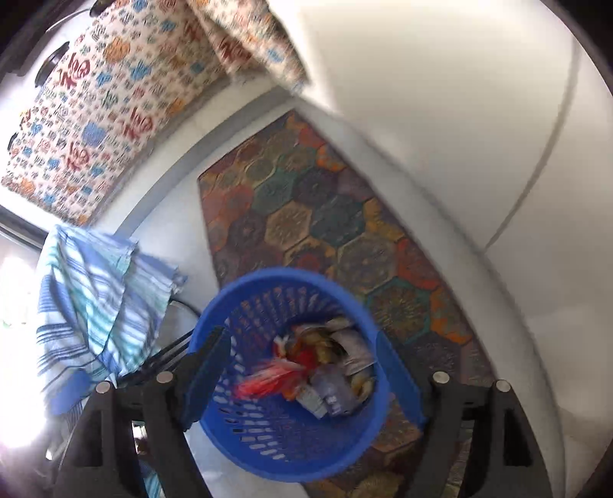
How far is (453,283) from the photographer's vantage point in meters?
0.378

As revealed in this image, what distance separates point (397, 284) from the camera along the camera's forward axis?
1.405 ft

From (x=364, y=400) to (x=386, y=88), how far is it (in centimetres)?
48.3

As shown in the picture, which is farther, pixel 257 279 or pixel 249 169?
pixel 249 169

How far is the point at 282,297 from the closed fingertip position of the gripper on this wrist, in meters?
0.207

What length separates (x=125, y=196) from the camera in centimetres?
74.8

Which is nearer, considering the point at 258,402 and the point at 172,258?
the point at 258,402

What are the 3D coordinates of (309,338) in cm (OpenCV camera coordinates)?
(1.2, 12.2, 37.7)

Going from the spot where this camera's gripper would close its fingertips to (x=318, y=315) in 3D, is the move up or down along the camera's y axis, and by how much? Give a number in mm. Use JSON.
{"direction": "down", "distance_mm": 50}

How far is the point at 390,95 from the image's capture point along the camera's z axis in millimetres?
266

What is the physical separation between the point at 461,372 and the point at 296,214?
1.669 feet

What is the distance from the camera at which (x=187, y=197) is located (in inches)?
32.32

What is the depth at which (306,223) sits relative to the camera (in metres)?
0.559

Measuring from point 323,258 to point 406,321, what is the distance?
0.729 feet

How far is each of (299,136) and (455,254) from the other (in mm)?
589

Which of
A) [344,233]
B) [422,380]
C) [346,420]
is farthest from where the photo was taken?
[344,233]

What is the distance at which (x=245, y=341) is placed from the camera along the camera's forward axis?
0.359 metres

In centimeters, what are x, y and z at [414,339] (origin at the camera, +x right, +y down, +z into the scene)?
(20.3, 13.6, 37.6)

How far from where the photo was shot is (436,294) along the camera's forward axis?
38.8 centimetres

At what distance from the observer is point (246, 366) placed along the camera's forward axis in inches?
14.22

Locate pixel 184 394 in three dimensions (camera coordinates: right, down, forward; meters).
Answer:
(-0.039, 0.043, 0.063)

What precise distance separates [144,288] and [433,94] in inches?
24.69

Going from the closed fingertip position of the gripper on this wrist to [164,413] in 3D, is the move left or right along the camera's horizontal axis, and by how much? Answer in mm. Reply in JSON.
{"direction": "left", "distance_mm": 43}

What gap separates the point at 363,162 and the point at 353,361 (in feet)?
1.557

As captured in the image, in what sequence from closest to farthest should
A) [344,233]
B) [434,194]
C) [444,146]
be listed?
[444,146] < [434,194] < [344,233]

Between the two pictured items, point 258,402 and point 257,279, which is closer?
point 257,279

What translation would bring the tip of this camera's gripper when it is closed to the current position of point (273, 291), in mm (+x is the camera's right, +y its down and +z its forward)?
(-39, -1, 183)
